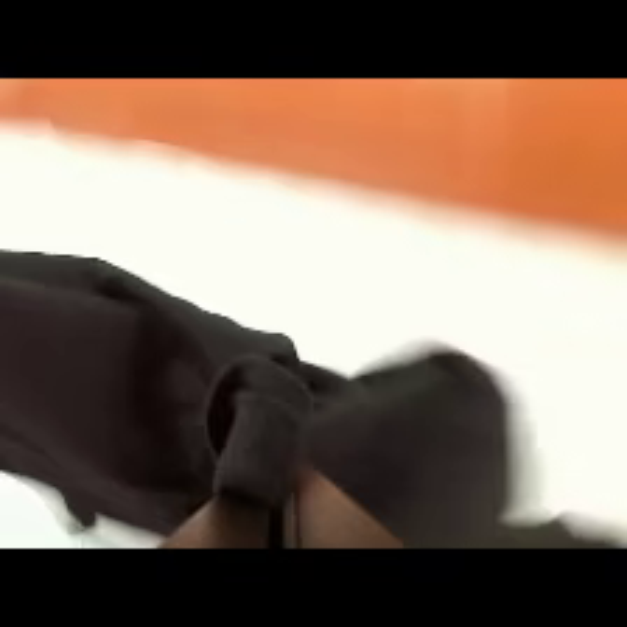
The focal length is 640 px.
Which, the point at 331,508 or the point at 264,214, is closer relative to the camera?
the point at 331,508

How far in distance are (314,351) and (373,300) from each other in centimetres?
7.4

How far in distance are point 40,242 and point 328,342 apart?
389mm

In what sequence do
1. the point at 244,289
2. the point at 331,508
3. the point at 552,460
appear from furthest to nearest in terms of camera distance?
the point at 244,289
the point at 552,460
the point at 331,508

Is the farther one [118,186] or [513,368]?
[118,186]

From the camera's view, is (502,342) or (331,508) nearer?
(331,508)

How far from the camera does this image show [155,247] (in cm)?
71.6

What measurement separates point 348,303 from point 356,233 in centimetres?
7.5

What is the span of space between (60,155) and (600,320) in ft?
2.114

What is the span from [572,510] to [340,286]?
0.281 m

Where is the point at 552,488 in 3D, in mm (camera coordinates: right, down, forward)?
(221, 111, 508)

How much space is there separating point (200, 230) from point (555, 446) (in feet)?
1.362

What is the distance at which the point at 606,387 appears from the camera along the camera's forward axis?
20.70 inches

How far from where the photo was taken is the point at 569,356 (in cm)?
54.4

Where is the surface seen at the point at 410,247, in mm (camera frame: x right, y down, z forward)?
(133, -97, 617)

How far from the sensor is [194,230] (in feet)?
2.316

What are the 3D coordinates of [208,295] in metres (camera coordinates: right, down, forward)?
(-0.067, -0.056, 0.673)

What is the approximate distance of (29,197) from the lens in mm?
805

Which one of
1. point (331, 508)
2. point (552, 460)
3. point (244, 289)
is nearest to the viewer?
point (331, 508)

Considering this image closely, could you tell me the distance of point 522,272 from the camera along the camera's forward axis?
575 millimetres

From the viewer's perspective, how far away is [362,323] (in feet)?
1.995

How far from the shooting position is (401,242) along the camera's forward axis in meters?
0.622

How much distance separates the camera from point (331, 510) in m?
0.149
